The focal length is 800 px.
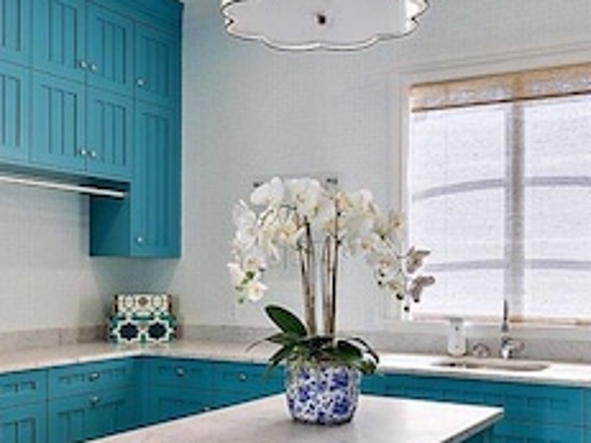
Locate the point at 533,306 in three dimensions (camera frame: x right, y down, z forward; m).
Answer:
(1.17, 0.42, 3.84)

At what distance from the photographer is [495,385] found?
328 centimetres

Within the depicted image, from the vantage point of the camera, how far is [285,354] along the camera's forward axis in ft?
6.94

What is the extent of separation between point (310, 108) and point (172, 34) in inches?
41.4

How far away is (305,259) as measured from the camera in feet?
7.08

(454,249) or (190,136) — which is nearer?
(454,249)

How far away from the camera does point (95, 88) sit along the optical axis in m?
4.43

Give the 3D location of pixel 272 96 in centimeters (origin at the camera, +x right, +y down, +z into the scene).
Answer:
(-12, -70, 469)

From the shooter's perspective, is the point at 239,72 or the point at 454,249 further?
the point at 239,72

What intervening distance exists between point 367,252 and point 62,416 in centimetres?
232

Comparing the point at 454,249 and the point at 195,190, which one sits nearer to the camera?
the point at 454,249

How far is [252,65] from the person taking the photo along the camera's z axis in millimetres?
4765

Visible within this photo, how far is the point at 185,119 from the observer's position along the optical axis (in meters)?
5.03

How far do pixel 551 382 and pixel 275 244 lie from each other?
63.8 inches

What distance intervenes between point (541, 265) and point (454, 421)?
1872mm

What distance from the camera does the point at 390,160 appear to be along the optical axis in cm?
424

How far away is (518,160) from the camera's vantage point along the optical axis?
3936 mm

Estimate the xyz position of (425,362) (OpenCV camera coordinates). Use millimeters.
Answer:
(620, 667, 3696)

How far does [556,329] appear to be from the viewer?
12.3 ft

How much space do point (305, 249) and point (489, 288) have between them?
2054 millimetres

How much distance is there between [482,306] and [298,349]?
81.1 inches
